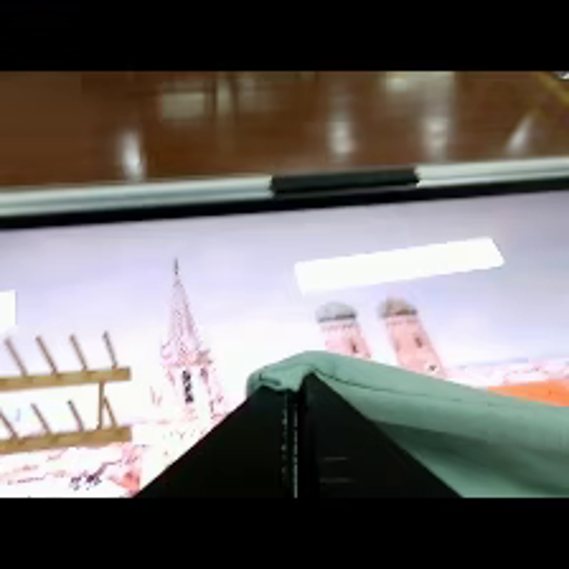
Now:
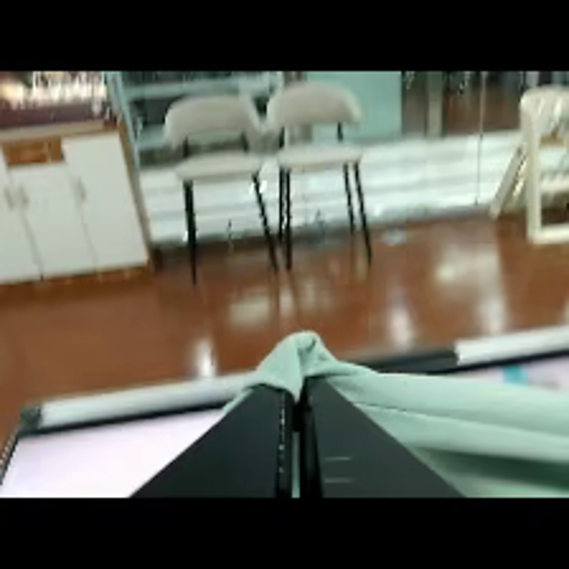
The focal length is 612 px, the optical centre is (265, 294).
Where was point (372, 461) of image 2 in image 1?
on the gripper
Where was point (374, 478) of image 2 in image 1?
on the gripper
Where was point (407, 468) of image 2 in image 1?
on the gripper
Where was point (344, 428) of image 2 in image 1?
on the gripper
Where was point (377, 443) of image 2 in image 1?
on the gripper
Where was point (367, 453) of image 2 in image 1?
on the gripper
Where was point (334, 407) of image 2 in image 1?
on the gripper
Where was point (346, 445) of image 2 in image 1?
on the gripper
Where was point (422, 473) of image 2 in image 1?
on the gripper
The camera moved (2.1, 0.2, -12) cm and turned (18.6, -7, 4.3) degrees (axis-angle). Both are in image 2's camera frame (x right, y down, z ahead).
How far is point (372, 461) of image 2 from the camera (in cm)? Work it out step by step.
Match in image 1: it moves with the camera, so can't triangulate
Depth by eye ≈ 11.7 cm
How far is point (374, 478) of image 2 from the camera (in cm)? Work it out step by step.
Match in image 1: it moves with the camera, so can't triangulate
Depth by eye ≈ 11.2 cm
